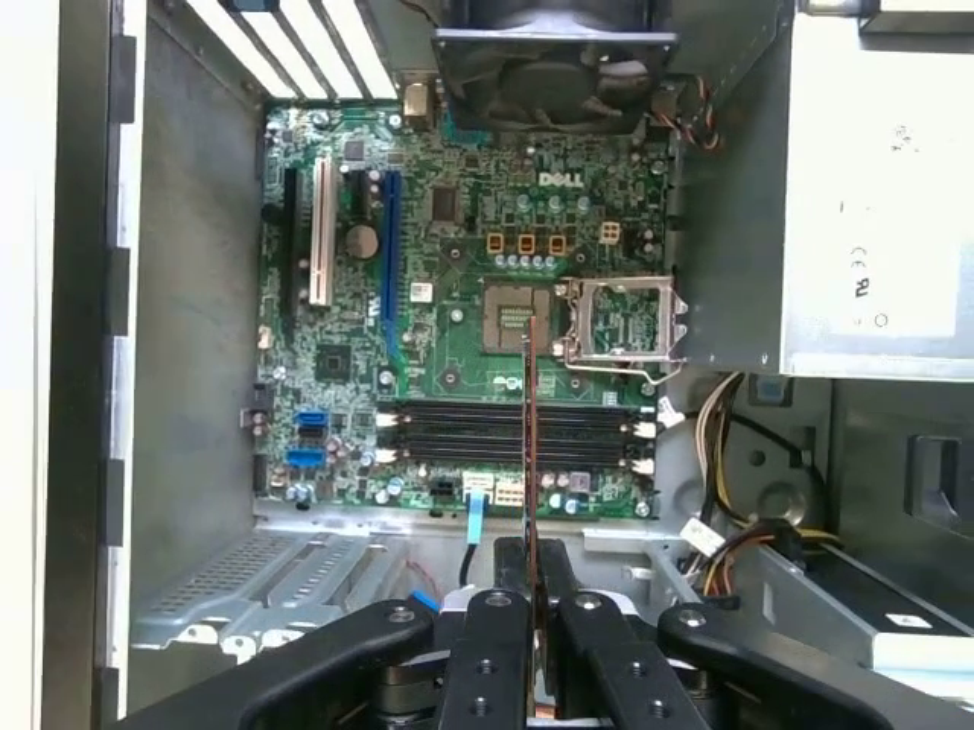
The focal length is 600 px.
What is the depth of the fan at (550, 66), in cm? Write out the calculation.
True span ~ 8.9 cm
Endpoints: (439, 62), (661, 71)
Apparent span = sqrt((661 - 439)**2 + (71 - 62)**2) = 222 px
Distance = focal length * true span / apparent span = 600 * 8.9 / 222 = 24.1 cm
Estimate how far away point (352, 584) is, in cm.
30.6
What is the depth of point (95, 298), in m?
0.214
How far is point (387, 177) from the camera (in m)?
0.355
